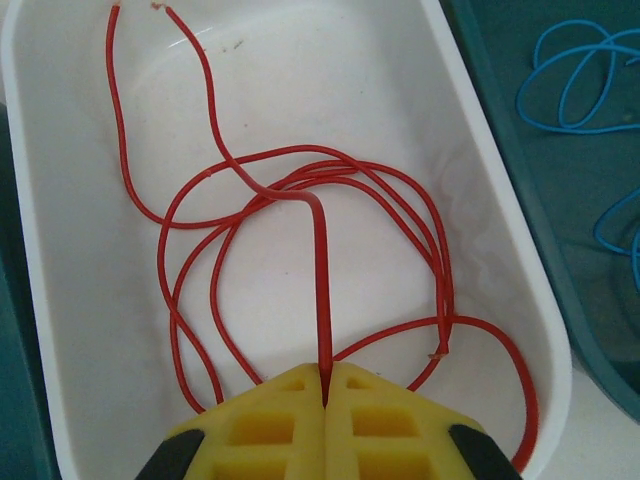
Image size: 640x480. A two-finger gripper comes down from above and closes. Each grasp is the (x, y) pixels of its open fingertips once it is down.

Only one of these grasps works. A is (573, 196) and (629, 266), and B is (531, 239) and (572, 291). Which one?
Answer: A

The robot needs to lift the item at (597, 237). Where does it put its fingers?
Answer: [[573, 209], [617, 260]]

